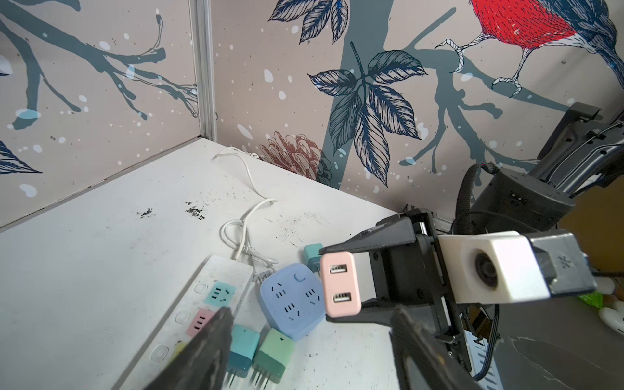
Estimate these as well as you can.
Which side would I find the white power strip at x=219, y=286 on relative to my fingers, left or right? left
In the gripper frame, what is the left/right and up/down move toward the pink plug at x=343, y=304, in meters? right 0.024 m, then down 0.046 m
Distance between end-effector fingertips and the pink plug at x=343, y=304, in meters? about 0.066 m
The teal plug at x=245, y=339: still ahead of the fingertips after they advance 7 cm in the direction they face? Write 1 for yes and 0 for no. 1
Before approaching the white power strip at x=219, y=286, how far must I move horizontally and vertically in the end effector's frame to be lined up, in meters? left 0.138 m, then down 0.190 m
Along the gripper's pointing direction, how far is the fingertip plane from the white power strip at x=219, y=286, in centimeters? about 18.3 cm
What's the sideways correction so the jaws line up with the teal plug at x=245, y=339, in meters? left 0.085 m
